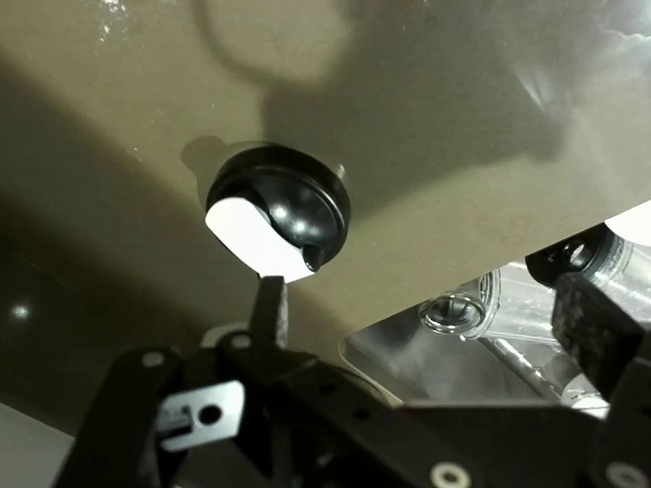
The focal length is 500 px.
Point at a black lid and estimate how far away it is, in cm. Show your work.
Pixel: (270, 175)
Endpoints: (225, 163), (346, 234)
Span in the image = √((346 − 225)² + (234 − 163)²) = 140 px
Physical span ≈ 9.0 cm
Depth = focal length × physical span ÷ span in the image = 500 × 9.0 ÷ 140 = 32.1 cm
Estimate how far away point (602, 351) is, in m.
0.133
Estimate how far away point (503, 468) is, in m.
0.081
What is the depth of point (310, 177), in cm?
30.3
